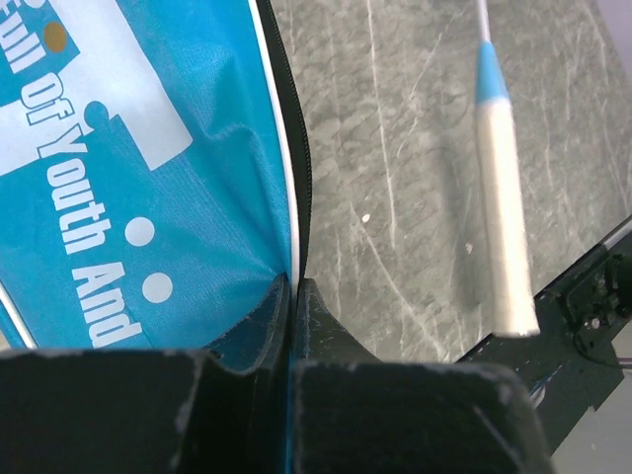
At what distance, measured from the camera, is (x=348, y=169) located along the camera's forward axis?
29.0cm

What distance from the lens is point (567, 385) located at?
35.2cm

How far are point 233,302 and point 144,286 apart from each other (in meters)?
0.042

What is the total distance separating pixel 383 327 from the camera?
28.0 cm

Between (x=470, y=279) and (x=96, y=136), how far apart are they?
289 millimetres

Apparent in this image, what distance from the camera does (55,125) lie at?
0.170m

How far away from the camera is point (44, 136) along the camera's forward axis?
17.0cm

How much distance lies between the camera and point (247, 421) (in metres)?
0.054

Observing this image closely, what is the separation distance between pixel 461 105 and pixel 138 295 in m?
0.328

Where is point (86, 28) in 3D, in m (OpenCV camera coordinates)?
(-0.102, -0.094, 0.170)

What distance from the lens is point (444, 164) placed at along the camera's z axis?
33.7 cm

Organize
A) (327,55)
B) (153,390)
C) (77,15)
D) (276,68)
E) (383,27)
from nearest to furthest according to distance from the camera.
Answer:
(153,390) < (276,68) < (77,15) < (327,55) < (383,27)

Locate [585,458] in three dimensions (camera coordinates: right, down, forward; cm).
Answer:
(24.4, 19.8, 34.6)

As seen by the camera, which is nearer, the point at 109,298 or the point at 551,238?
the point at 109,298

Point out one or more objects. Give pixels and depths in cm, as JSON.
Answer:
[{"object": "teal cloth", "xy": [148, 197], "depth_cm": 16.9}]

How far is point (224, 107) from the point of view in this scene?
161 millimetres

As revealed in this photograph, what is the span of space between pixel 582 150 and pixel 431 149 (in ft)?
0.790

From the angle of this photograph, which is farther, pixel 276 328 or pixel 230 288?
pixel 230 288
